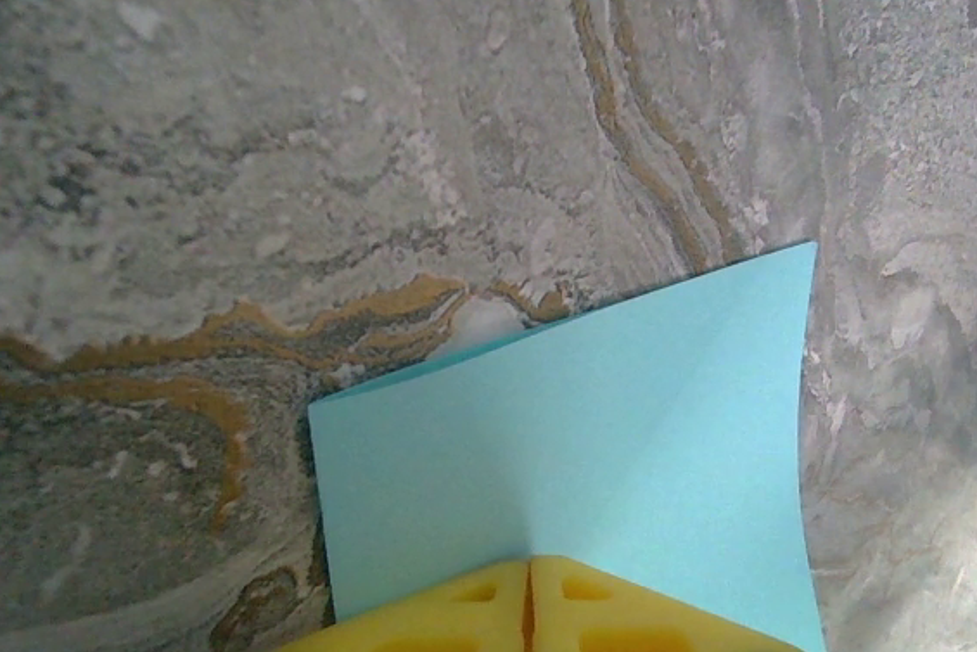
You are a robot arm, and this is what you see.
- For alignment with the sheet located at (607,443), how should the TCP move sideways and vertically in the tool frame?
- 0.5 in to the right / 0.6 in up
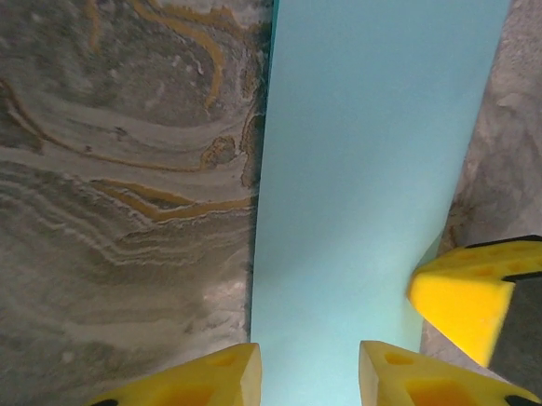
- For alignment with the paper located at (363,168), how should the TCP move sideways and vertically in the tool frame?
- 0.7 in to the right / 1.4 in up
